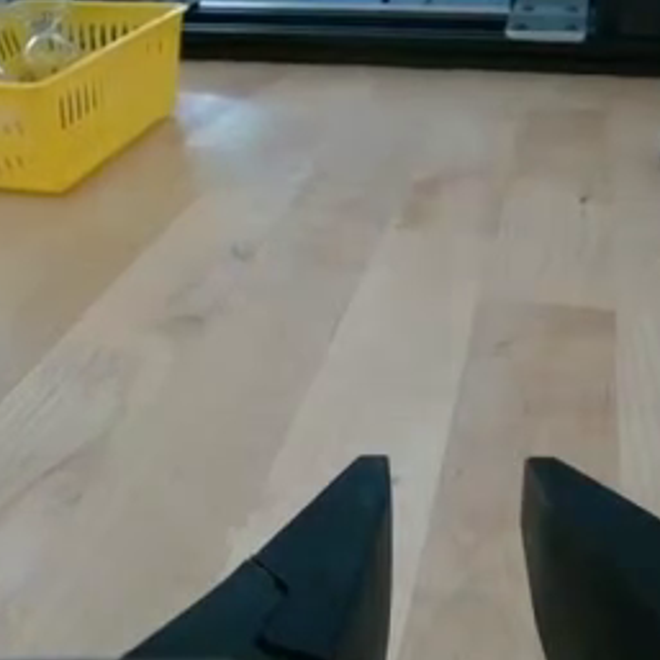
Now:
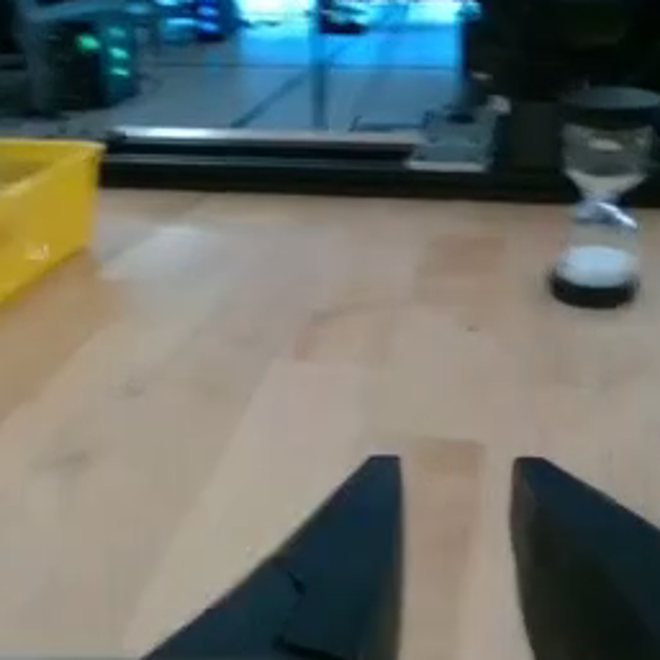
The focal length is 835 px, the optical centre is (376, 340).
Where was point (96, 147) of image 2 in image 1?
[180, 9]
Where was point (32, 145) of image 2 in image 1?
[114, 6]
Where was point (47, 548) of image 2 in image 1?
[175, 406]
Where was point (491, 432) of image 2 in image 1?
[623, 301]
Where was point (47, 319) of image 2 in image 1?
[141, 187]
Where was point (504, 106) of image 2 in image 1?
out of view
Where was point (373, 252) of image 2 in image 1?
[472, 124]
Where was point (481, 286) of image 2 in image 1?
[592, 157]
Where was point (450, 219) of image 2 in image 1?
[549, 91]
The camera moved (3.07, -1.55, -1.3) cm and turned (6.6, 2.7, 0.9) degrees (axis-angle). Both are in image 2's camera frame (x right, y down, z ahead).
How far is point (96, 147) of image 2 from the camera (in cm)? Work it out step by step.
Same point in image 1: (180, 9)
Lens distortion: small
Without the rotation = (180, 9) rotated by (-6.6, -2.7, -0.9) degrees = (142, 116)
Parallax in x = 142 - 96 = 46 px
Pixels from centre = 142 - 376 = -234 px
Depth = (focal length · move right - pixels from centre · move ahead) / parallax = (835 · 3.07 - (-234) · (-1.3)) / 46 = (2563.45 - 304.2) / 46 = 2259.25 / 46 = 49.1 cm
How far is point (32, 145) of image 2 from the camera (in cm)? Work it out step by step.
Same point in image 1: (114, 6)
Lens distortion: small
Without the rotation = (114, 6) rotated by (-6.6, -2.7, -0.9) degrees = (77, 113)
Parallax in x = 77 - 32 = 45 px
Pixels from centre = 77 - 376 = -299 px
Depth = (focal length · move right - pixels from centre · move ahead) / parallax = (835 · 3.07 - (-299) · (-1.3)) / 45 = (2563.45 - 388.7) / 45 = 2174.75 / 45 = 48.3 cm
